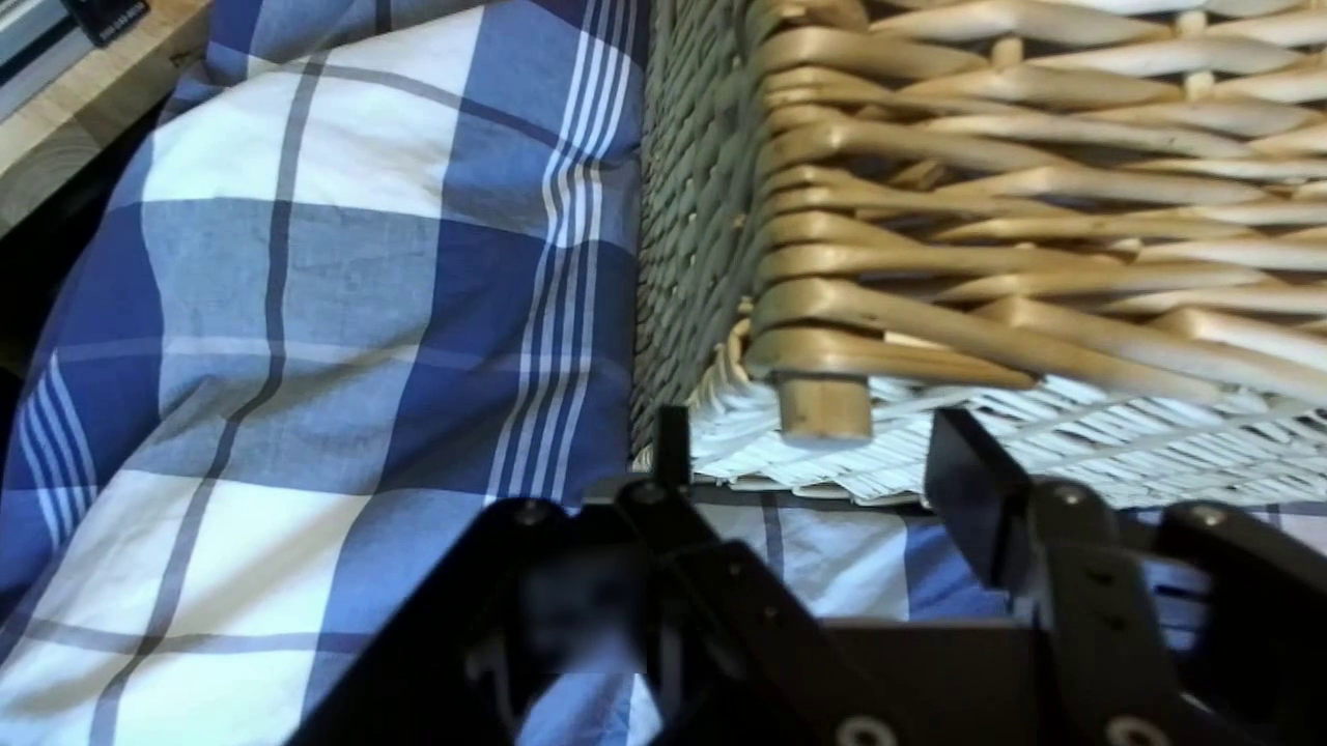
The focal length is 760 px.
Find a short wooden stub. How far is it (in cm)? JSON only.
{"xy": [825, 409], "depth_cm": 14.7}
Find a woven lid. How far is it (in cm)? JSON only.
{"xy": [1038, 198], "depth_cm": 15.8}
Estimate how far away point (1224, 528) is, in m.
0.113
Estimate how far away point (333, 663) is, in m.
0.351
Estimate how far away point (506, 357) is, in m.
0.410
